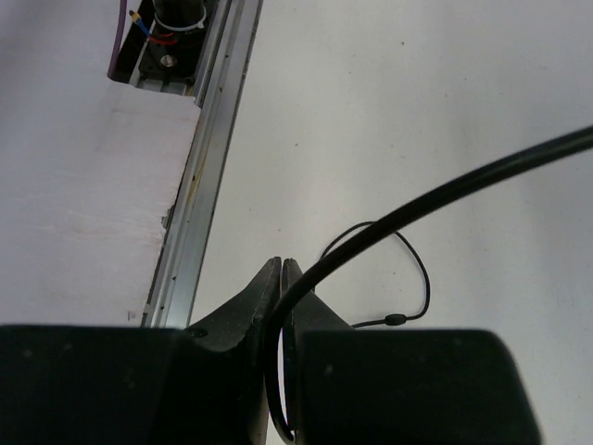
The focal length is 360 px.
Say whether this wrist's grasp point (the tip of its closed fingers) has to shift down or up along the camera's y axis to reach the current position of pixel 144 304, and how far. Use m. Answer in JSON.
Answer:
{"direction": "down", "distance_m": 0.054}

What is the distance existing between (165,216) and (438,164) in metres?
0.316

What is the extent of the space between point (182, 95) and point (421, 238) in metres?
0.329

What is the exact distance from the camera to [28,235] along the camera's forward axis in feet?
1.151

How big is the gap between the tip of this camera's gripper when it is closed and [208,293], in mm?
214

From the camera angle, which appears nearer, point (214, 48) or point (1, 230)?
point (1, 230)

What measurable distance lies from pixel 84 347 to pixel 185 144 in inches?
15.97

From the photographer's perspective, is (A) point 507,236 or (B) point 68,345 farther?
(A) point 507,236

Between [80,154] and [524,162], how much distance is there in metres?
0.436

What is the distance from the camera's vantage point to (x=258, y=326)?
8.2cm

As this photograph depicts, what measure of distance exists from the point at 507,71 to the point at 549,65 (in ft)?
0.237

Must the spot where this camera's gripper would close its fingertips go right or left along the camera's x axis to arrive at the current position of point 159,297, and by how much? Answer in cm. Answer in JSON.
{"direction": "left", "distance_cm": 12.2}

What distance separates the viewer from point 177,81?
1.474 ft

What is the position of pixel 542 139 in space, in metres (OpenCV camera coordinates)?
(0.316, -0.114, 0.461)

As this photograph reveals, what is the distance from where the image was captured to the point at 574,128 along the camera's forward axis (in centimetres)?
47.3

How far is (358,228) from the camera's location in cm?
38.5

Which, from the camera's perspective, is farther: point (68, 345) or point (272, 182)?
point (272, 182)

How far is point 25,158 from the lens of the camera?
1.268 feet

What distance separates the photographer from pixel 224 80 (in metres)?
0.461

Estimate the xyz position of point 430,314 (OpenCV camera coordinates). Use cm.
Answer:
(13.1, 8.5, 35.4)

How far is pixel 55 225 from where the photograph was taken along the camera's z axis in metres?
0.357

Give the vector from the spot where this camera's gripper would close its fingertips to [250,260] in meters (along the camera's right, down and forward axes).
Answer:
(-0.040, 0.015, 0.212)

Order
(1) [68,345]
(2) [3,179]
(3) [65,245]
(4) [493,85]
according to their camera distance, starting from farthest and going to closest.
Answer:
(4) [493,85] > (2) [3,179] > (3) [65,245] > (1) [68,345]

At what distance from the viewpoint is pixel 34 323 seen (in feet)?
1.046

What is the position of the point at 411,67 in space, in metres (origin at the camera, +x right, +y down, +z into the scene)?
(0.158, -0.221, 0.495)

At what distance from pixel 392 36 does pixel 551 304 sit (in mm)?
403

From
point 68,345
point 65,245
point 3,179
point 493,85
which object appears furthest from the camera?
point 493,85
